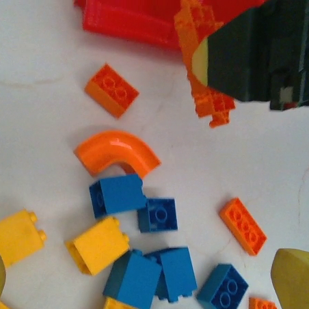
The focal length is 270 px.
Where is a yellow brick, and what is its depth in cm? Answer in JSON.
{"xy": [99, 245], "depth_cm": 21.3}
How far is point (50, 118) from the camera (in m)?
0.26
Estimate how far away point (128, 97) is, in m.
0.28
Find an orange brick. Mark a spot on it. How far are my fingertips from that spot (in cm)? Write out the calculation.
Where the fingertips would meet: pixel (137, 263), depth ~ 9.4 cm
Orange brick: pixel (111, 89), depth ~ 27.5 cm
Forward = object depth - fingertip depth = 27.5 - 9.4 = 18.1 cm
Right of the fingertips ~ -2.4 cm
Down from the fingertips ~ -11.0 cm
Distance = sqrt(forward**2 + right**2 + down**2) = sqrt(18.1**2 + (-2.4)**2 + (-11.0)**2) = 21.3 cm
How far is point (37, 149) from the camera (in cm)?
24.5
